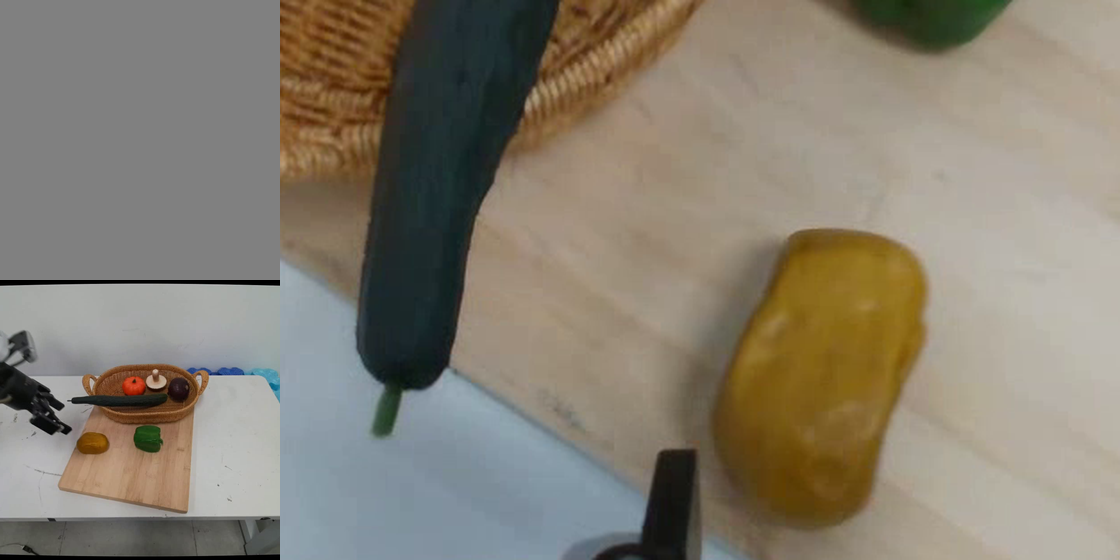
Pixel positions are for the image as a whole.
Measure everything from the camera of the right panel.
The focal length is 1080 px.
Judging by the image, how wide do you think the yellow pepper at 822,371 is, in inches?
1.9
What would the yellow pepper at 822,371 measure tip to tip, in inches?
3.5
